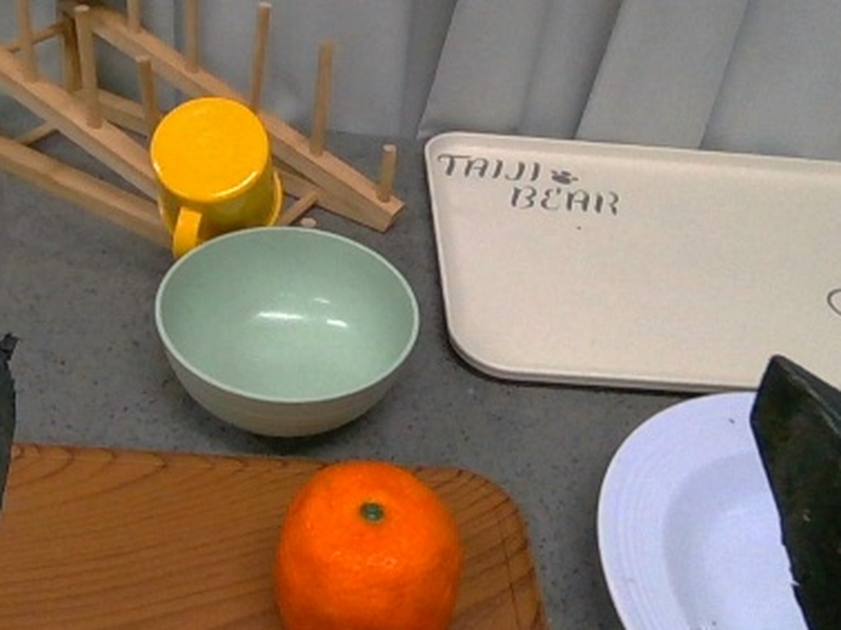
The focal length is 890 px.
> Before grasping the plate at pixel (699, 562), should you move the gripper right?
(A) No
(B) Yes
B
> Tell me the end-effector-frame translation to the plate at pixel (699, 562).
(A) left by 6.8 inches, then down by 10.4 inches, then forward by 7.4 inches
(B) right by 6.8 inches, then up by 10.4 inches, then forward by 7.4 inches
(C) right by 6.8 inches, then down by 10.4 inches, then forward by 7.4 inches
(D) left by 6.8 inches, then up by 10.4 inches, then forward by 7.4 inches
C
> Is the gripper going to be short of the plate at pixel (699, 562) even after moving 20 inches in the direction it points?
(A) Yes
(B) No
B
